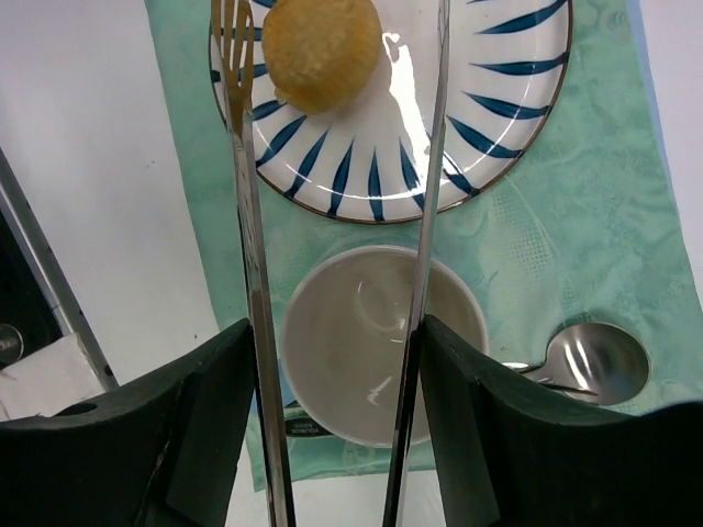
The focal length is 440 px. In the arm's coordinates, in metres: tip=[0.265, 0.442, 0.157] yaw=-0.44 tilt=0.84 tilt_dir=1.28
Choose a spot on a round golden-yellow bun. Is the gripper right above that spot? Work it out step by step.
Round golden-yellow bun: at (321, 44)
Spot straight below the gripper: (374, 292)
Error right in the picture ≈ -0.022 m
Error up in the picture ≈ 0.128 m
Picture right, in the arm's axes = (cos(yaw), sin(yaw)) = (cos(-0.44), sin(-0.44)) = (0.905, -0.426)
Picture up, in the arm's axes = (-sin(yaw), cos(yaw)) = (0.426, 0.905)
Move = error right · picture right + error up · picture up = -0.022 · (0.905, -0.426) + 0.128 · (0.426, 0.905) = (0.035, 0.125) m
Target = tip + move = (0.265, 0.442) + (0.035, 0.125) = (0.300, 0.567) m
Length of the move = √(0.035² + 0.125²) = 0.130 m
Lined up (within 0.02 m)? 0.130 ≥ 0.02, so no
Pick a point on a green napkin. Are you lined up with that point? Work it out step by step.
Green napkin: at (572, 238)
Spot straight below the gripper: (374, 292)
Error right in the picture ≈ 0.111 m
Error up in the picture ≈ 0.029 m
Picture right, in the arm's axes = (cos(yaw), sin(yaw)) = (cos(-0.44), sin(-0.44)) = (0.905, -0.426)
Picture up, in the arm's axes = (-sin(yaw), cos(yaw)) = (0.426, 0.905)
Move = error right · picture right + error up · picture up = 0.111 · (0.905, -0.426) + 0.029 · (0.426, 0.905) = (0.113, -0.021) m
Target = tip + move = (0.265, 0.442) + (0.113, -0.021) = (0.378, 0.421) m
Length of the move = √(0.113² + (-0.021)²) = 0.115 m
Lined up (within 0.02 m)? 0.115 ≥ 0.02, so no
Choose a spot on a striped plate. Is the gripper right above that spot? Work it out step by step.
Striped plate: at (353, 165)
Spot straight below the gripper: (374, 292)
Error right in the picture ≈ -0.013 m
Error up in the picture ≈ 0.075 m
Picture right, in the arm's axes = (cos(yaw), sin(yaw)) = (cos(-0.44), sin(-0.44)) = (0.905, -0.426)
Picture up, in the arm's axes = (-sin(yaw), cos(yaw)) = (0.426, 0.905)
Move = error right · picture right + error up · picture up = -0.013 · (0.905, -0.426) + 0.075 · (0.426, 0.905) = (0.020, 0.073) m
Target = tip + move = (0.265, 0.442) + (0.020, 0.073) = (0.285, 0.515) m
Length of the move = √(0.020² + 0.073²) = 0.076 m
Lined up (within 0.02 m)? 0.076 ≥ 0.02, so no
